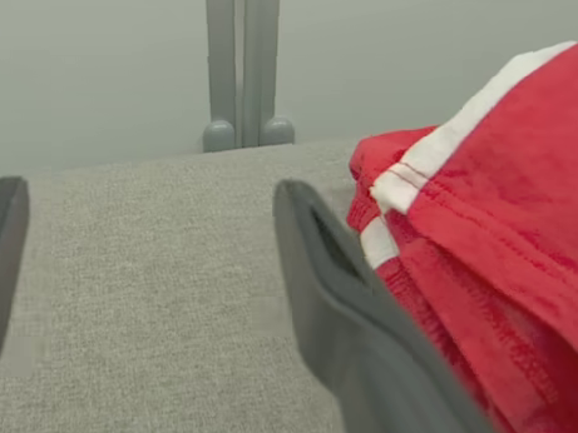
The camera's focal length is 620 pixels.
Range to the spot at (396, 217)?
That's 24.5 centimeters.
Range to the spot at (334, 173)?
That's 39.6 centimeters.
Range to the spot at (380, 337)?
That's 8.2 centimeters.
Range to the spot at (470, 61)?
That's 80.4 centimeters.
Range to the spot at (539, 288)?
That's 20.4 centimeters.
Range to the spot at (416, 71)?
That's 78.8 centimeters.
